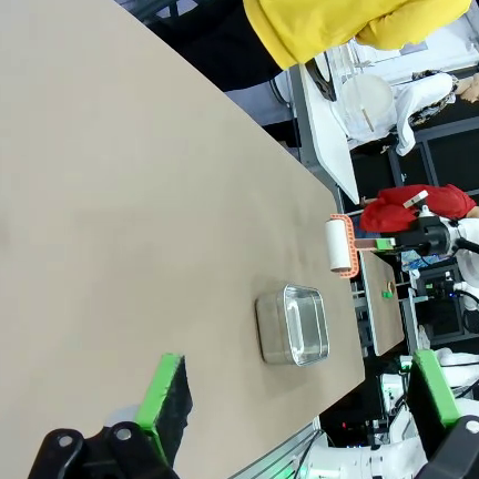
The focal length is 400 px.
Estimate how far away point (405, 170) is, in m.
4.768
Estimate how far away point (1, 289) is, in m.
0.238
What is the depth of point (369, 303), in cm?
208.6
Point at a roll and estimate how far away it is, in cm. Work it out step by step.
Pixel: (337, 244)
Edge pixels: (334, 220), (341, 271)
Apparent span = √((341 - 334)² + (271 - 220)²) = 51 px
Physical span ≈ 10.2 cm
Depth = focal length × physical span / apparent span = 400 × 10.2 / 51 = 80.0 cm
